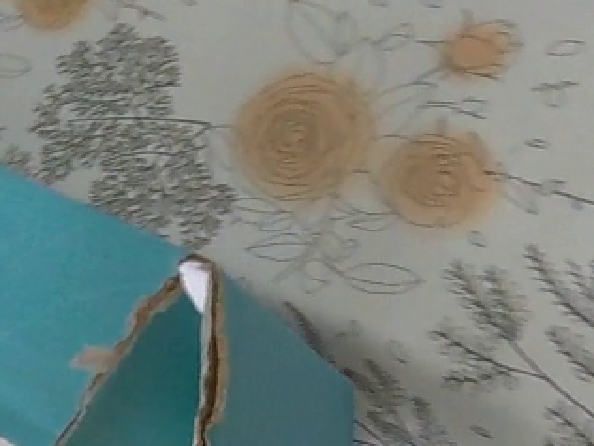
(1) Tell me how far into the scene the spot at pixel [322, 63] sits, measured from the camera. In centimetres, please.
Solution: Approximately 22.6 cm.
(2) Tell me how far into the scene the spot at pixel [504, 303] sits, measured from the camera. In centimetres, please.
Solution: Approximately 19.8 cm.
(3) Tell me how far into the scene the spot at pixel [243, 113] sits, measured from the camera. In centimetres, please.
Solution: Approximately 22.8 cm.
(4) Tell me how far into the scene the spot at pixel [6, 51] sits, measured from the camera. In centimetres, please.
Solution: Approximately 25.4 cm.
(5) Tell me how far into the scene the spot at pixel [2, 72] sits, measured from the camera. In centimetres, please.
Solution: Approximately 25.2 cm.
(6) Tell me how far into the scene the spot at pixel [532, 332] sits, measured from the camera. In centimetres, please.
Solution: Approximately 19.4 cm.
